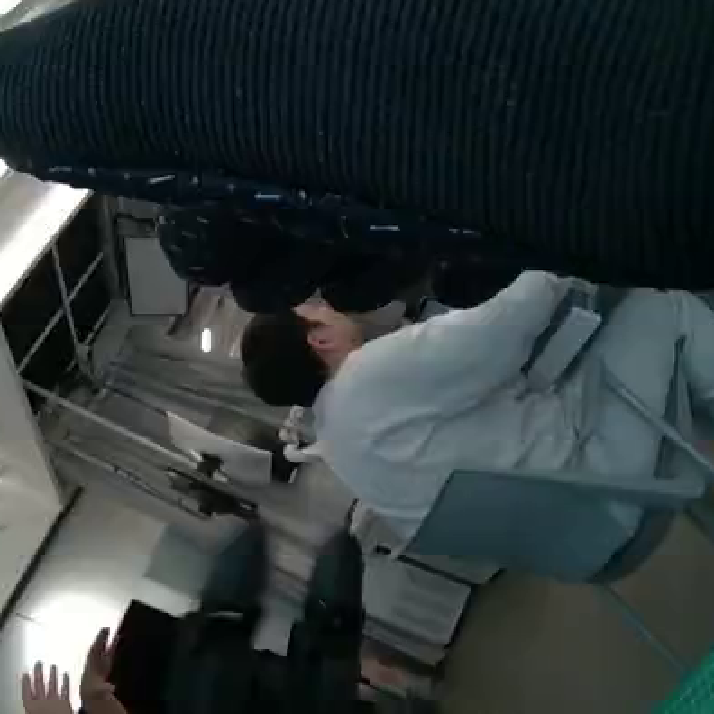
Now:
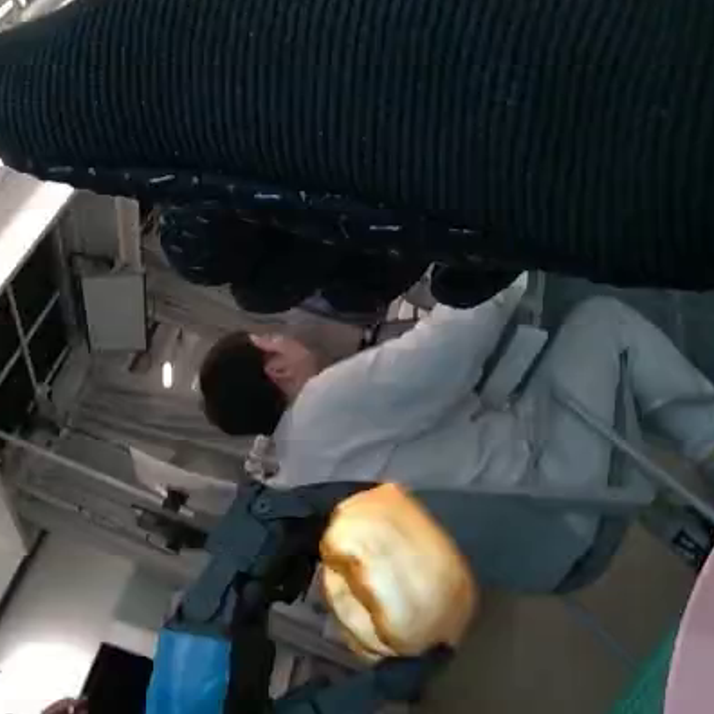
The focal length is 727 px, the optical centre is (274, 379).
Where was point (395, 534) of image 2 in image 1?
moved
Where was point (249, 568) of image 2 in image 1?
moved
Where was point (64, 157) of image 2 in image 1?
on the gripper
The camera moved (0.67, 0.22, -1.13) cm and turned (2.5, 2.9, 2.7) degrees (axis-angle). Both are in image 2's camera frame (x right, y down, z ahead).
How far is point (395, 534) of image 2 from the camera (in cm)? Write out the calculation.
Same point in image 1: it moved, so can't triangulate
Depth ≈ 27.1 cm
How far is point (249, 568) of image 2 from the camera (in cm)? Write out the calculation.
Same point in image 1: it moved, so can't triangulate
Depth ≈ 30.2 cm
